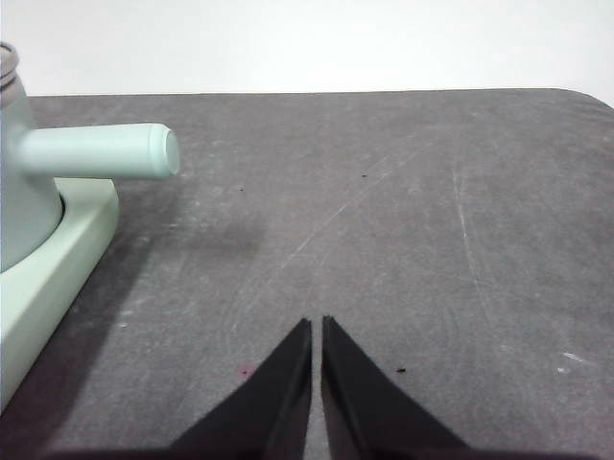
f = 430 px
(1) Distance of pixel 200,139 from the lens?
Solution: 21.2 inches
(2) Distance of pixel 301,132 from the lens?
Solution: 21.8 inches
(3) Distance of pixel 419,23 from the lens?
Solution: 25.0 inches
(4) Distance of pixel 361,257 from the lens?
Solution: 13.4 inches
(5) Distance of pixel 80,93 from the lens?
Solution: 27.2 inches
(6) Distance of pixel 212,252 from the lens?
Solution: 13.6 inches
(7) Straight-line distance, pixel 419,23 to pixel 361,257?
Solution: 17.8 inches
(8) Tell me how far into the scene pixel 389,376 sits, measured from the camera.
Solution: 9.8 inches
